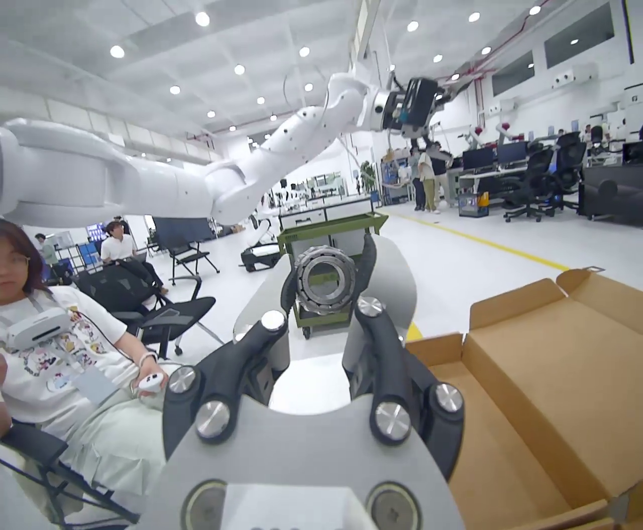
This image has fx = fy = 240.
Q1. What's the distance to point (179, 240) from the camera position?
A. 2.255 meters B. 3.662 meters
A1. B

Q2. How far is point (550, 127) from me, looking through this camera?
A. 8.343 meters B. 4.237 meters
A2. B

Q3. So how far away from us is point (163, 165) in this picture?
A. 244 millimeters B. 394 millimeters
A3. B

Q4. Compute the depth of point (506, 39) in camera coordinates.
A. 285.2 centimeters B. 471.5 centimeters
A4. B

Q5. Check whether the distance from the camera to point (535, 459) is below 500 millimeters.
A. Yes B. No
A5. A

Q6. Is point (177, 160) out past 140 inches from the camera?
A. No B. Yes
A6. B

